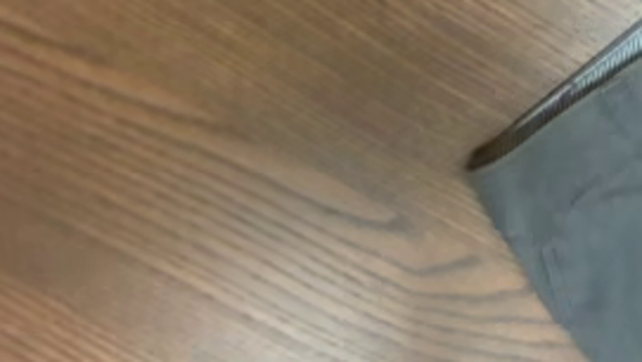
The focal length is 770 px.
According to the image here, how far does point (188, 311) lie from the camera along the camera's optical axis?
40.0cm

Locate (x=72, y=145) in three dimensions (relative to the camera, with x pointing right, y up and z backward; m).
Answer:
(-0.112, 0.017, -0.392)

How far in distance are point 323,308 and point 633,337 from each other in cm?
15.1

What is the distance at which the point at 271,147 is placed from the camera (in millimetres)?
370

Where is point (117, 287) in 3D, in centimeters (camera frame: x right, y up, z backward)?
(-9.5, -5.1, -40.5)

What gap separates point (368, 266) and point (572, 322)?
0.101 metres

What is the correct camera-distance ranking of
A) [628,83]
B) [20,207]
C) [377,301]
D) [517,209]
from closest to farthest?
[628,83]
[517,209]
[377,301]
[20,207]

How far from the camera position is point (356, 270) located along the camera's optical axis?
0.375 metres

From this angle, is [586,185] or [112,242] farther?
[112,242]

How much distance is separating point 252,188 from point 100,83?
3.27 inches

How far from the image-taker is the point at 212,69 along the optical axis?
14.45 inches

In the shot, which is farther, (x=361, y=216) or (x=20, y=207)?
(x=20, y=207)

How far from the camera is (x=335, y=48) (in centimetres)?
35.1

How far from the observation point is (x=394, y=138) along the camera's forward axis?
13.98 inches

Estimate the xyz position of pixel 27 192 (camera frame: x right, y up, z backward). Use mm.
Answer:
(-134, -5, -403)

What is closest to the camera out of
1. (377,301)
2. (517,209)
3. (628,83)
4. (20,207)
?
(628,83)

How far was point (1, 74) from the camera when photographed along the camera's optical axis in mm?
391

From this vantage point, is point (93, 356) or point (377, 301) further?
point (93, 356)

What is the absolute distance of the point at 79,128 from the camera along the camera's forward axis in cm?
38.9

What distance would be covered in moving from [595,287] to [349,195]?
0.124 metres

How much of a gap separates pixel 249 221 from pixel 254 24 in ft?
0.302

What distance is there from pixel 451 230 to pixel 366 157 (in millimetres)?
52

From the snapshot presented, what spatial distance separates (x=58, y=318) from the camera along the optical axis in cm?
41.7
